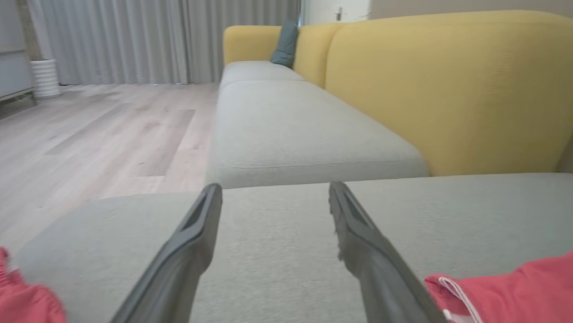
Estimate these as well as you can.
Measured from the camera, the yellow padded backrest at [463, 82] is 2.1 feet away.
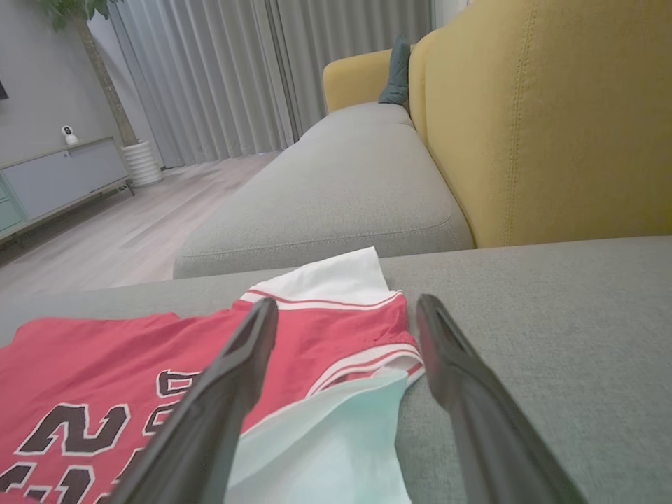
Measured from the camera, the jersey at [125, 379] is 0.9 feet away.
